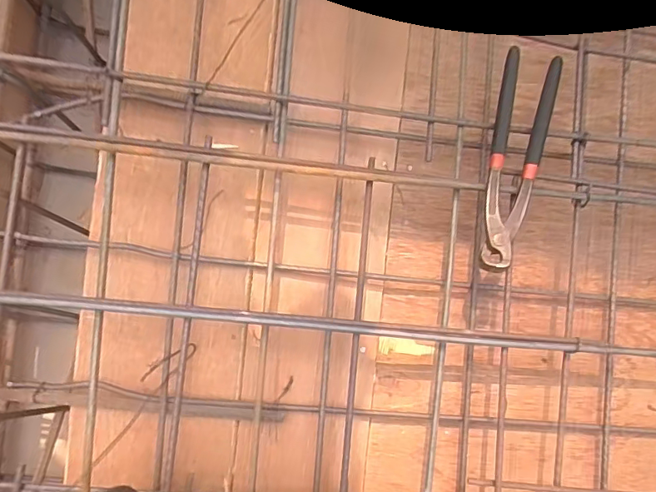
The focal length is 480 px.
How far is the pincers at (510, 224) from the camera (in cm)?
45.2
